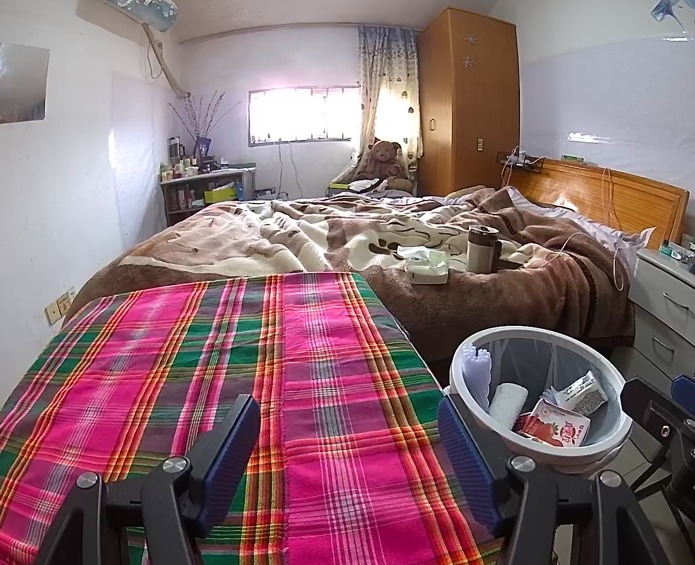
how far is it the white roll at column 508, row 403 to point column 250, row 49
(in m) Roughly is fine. Looks like 3.08 m.
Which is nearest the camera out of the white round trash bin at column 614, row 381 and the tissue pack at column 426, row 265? Should be the white round trash bin.
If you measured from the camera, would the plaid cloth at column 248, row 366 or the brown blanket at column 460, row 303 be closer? The nearer one is the plaid cloth.
